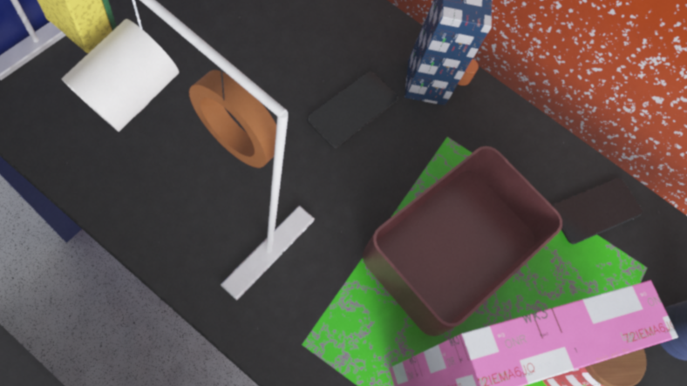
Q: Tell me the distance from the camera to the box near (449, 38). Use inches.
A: around 32.0 inches
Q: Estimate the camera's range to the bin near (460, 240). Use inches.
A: around 34.4 inches
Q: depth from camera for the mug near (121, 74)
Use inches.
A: around 21.4 inches
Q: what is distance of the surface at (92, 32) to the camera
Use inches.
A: around 22.6 inches
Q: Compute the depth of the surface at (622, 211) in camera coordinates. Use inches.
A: around 36.6 inches
